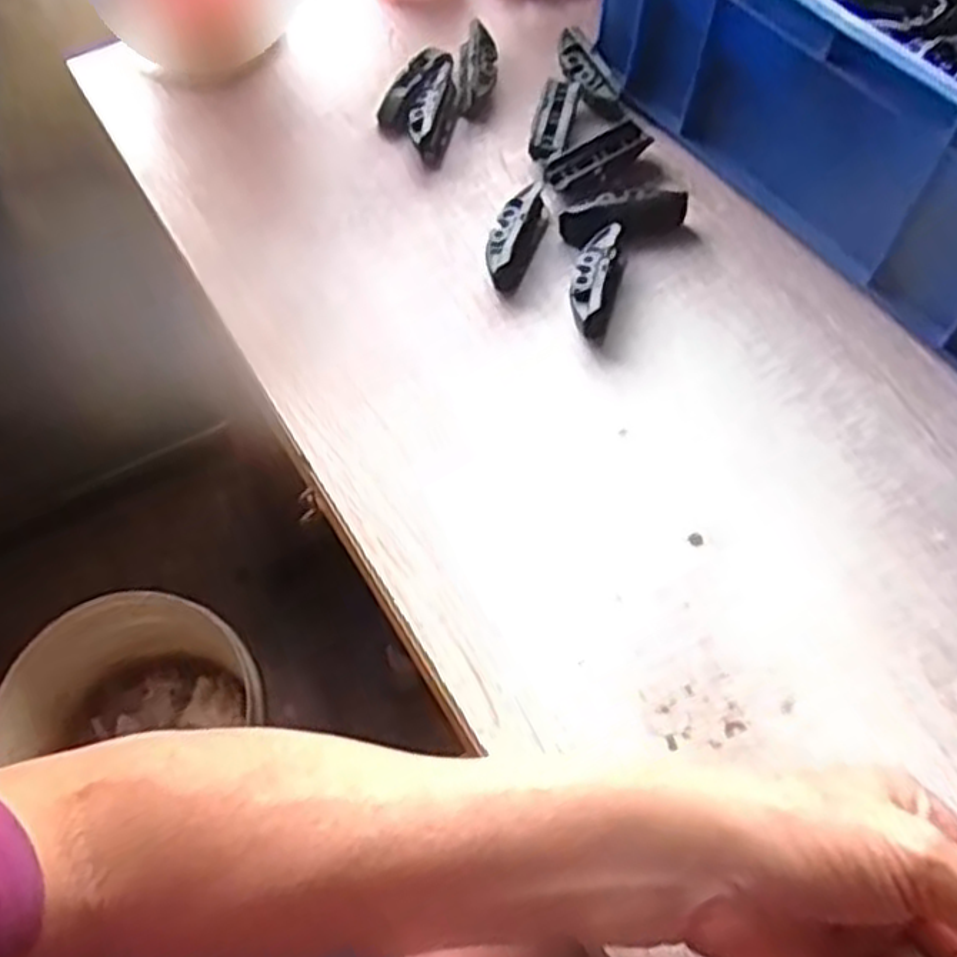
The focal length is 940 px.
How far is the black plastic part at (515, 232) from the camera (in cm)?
52.1
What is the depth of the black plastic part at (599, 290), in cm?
50.0
